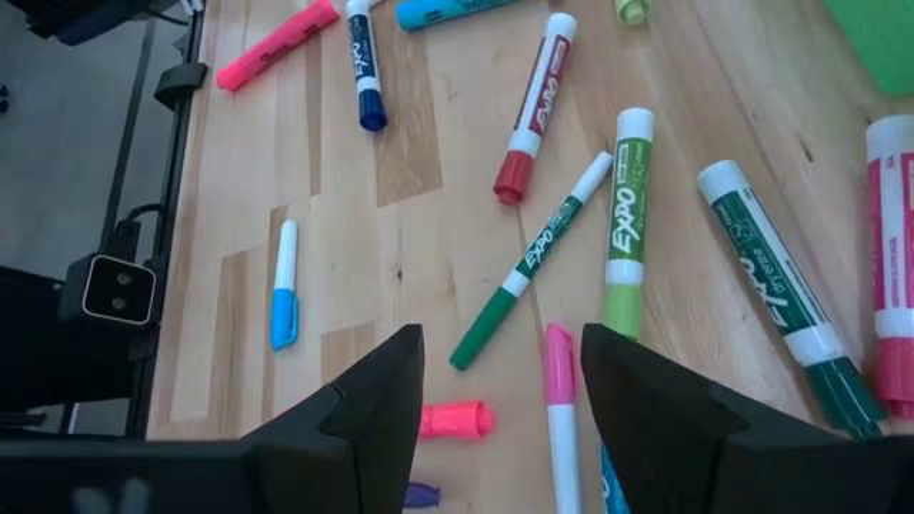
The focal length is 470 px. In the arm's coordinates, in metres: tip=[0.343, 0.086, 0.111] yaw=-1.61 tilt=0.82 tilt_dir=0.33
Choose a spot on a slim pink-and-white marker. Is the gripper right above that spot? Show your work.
Slim pink-and-white marker: pixel (560, 416)
Going straight down, the gripper lands at: (574, 392)
Gap right in the picture ≈ -0.007 m
Gap up in the picture ≈ -0.009 m
Picture right, in the arm's axes = (cos(yaw), sin(yaw)) = (cos(-1.61), sin(-1.61)) = (-0.039, -0.999)
Picture up, in the arm's axes = (-sin(yaw), cos(yaw)) = (0.999, -0.039)
Move = gap right * picture right + gap up * picture up = -0.007 * (-0.039, -0.999) + (-0.009) * (0.999, -0.039) = (-0.009, 0.007) m
Target = tip + move = (0.343, 0.086) + (-0.009, 0.007) = (0.334, 0.093) m
Length of the move = sqrt((-0.009)^2 + 0.007^2) = 0.011 m
Lined up (within 0.02 m)? 0.011 < 0.02, so yes
